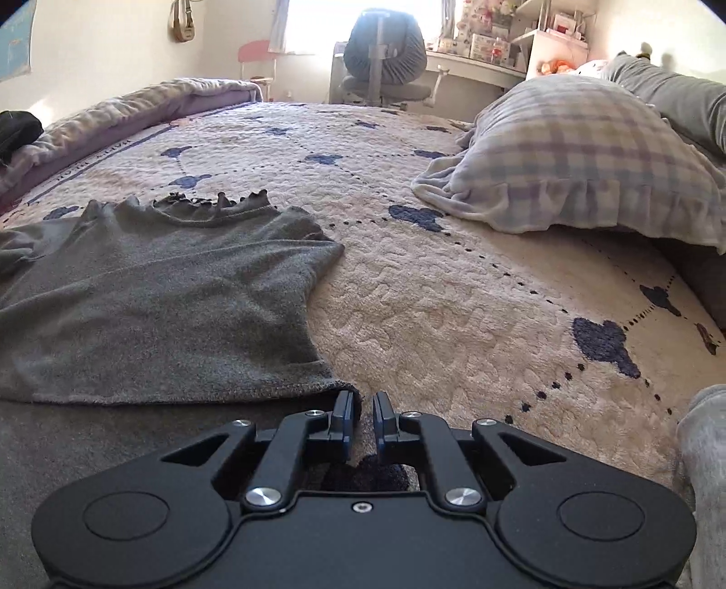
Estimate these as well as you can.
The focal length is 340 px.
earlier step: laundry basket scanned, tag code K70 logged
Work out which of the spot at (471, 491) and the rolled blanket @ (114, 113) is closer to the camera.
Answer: The spot at (471, 491).
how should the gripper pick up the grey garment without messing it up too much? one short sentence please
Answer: pinch a folded edge gently and lift slowly so the cloth doesn't drag or bunch up.
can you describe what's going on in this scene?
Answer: a black two-fingered gripper is reaching over a bed with a patterned quilted cover, next to a grey piece of clothing. a checked pillow with a ruffled edge is on the right, and a folded blanket lies along the far left side. behind the bed there's a bright window, a chair and a desk with shelves of stuff.
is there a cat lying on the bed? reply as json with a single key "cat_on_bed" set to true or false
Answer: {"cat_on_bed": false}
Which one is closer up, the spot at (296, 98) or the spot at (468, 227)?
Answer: The spot at (468, 227).
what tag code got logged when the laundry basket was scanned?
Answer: tag code K70
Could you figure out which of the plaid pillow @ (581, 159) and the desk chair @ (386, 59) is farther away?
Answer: The desk chair.
